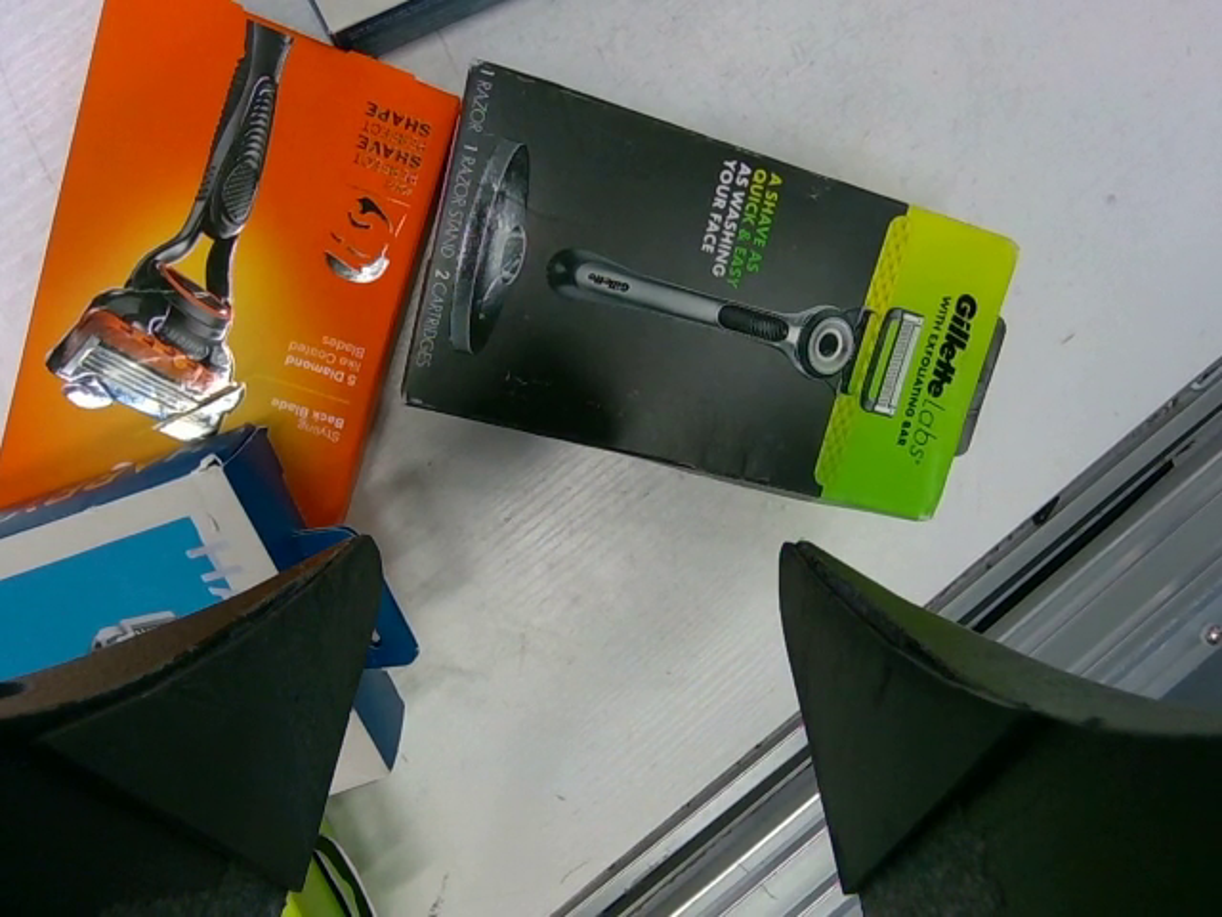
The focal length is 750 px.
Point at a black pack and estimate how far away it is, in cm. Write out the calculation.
Location: (686, 325)
Opposite edges: (674, 465), (748, 151)
Apparent size = sqrt((748 - 674)^2 + (465 - 151)^2) = 323 px
Actual size ≈ 9.5 cm
Distance = focal length * actual size / apparent size = 750 * 9.5 / 323 = 22.1 cm
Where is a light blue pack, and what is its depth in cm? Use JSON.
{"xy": [134, 574], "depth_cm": 20.1}
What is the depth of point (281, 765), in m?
0.105
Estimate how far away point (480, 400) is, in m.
0.217
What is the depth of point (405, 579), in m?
0.279
